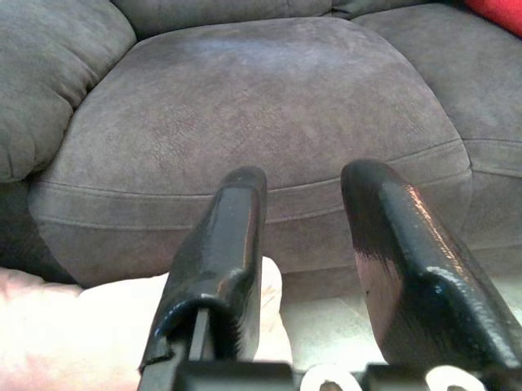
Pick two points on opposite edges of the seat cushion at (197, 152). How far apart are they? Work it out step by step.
Real size ≈ 46.2 cm
Opposite edges: (52, 165), (455, 131)
Apparent size = sqrt((455 - 52)^2 + (165 - 131)^2) = 404 px
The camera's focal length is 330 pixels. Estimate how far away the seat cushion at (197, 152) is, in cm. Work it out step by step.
Distance = focal length * real size / apparent size = 330 * 46.2 / 404 = 37.7 cm
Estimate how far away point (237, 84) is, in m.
0.417
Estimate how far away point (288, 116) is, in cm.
38.3
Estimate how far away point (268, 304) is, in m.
0.389
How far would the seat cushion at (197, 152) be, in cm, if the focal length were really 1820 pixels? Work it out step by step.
Distance = focal length * real size / apparent size = 1820 * 46.2 / 404 = 208.1 cm
